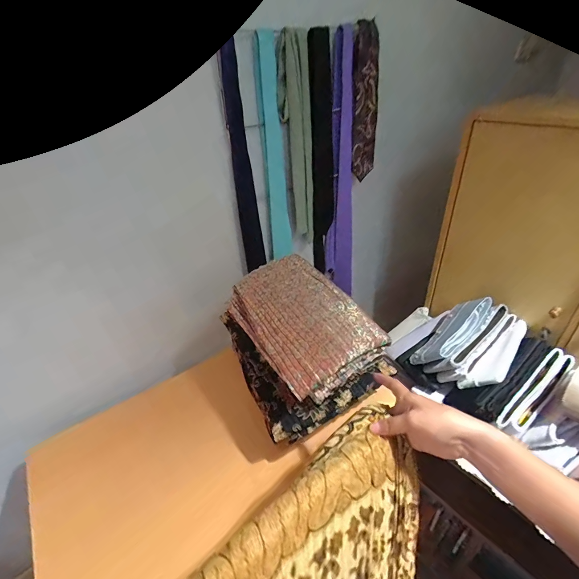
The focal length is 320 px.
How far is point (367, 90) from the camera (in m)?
0.802
